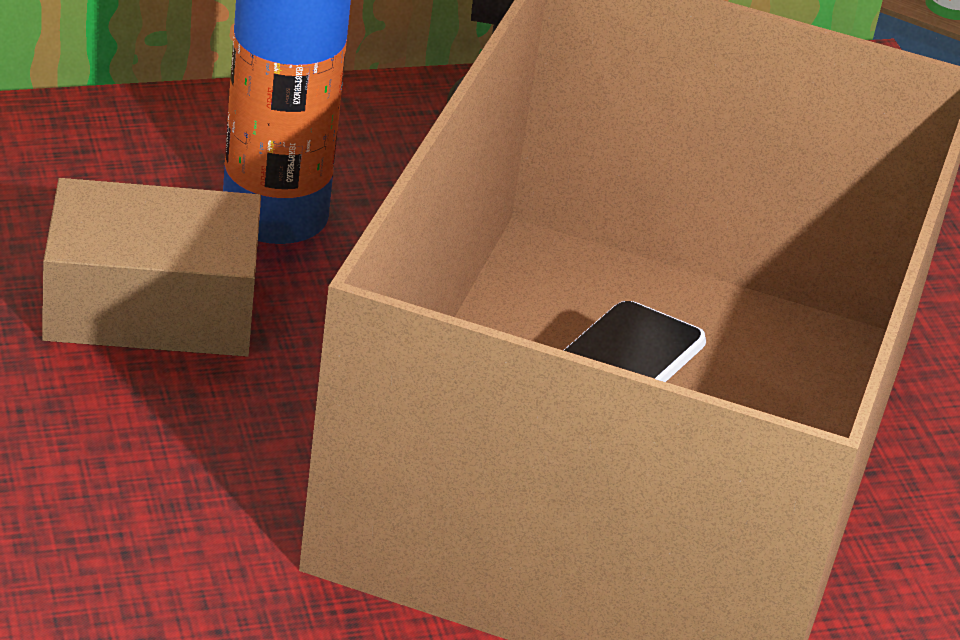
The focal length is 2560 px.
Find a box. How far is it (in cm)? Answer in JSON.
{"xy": [150, 267], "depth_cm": 164.3}
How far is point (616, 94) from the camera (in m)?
1.75
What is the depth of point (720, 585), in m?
1.44
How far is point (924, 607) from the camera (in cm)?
158.3
